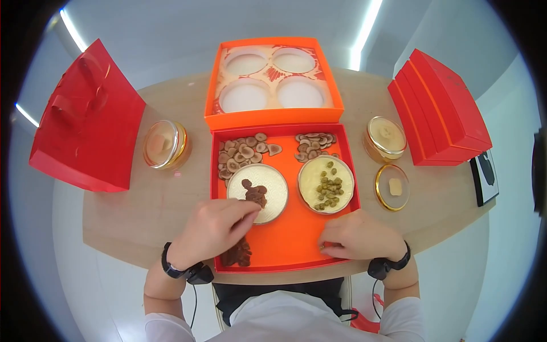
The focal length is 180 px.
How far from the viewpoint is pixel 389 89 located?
466 mm

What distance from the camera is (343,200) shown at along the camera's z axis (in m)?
0.329

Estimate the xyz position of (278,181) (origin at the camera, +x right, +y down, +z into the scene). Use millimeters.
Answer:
(1, 19, 336)

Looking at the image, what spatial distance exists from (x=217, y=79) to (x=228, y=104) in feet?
0.260

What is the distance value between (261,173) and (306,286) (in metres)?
0.358

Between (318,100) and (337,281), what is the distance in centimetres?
54.6

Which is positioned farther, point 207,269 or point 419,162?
point 419,162

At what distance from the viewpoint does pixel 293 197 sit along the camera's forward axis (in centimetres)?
36.6

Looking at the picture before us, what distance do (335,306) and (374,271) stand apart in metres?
0.324

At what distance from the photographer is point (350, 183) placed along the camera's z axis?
1.108 feet

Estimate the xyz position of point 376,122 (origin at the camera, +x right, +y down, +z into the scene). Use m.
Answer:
(0.245, -0.121, 0.374)

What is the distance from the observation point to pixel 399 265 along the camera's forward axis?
0.236 metres

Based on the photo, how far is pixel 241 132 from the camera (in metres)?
0.374

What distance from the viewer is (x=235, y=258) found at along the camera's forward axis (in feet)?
1.046

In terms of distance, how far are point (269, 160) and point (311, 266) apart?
23.5 cm

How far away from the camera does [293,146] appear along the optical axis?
0.392 m

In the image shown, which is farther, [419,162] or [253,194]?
[419,162]

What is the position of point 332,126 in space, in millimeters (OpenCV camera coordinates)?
(125, -104, 380)

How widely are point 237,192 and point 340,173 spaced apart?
20.9 centimetres

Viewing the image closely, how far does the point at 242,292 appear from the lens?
1.370ft
